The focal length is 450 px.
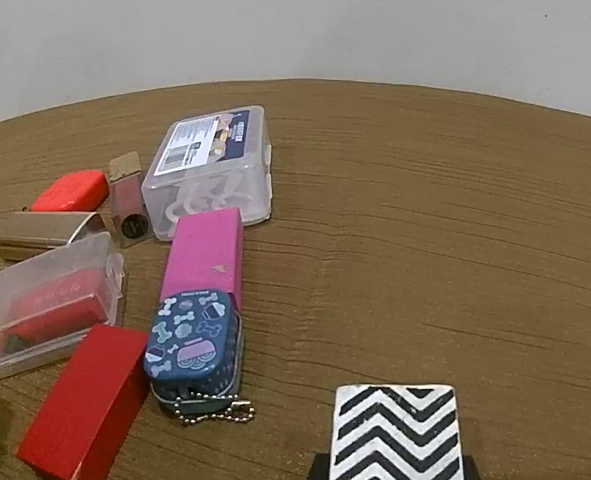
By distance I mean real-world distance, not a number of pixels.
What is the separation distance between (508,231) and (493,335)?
6.5cm

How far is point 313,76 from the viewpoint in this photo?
385 millimetres

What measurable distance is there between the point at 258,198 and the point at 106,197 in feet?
0.391

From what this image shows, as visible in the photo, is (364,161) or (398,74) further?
(398,74)

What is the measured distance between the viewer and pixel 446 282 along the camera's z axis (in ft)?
0.543

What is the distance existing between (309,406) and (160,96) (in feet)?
1.222

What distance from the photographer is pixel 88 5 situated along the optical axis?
0.403 metres

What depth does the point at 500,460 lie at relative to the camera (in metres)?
0.104

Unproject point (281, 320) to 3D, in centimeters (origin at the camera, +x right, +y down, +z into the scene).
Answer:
(-0.5, 2.9, 16.1)

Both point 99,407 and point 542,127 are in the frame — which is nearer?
point 99,407

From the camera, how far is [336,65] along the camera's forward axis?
37.2cm

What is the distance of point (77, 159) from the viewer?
1.085 ft

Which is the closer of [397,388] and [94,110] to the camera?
[397,388]

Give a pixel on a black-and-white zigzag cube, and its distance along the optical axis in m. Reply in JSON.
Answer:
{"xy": [397, 447], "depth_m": 0.093}

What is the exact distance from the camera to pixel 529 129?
0.277 m

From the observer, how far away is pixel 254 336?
0.516 feet

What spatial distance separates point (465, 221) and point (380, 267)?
0.051 m

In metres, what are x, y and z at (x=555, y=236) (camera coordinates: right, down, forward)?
(0.117, -0.006, 0.181)
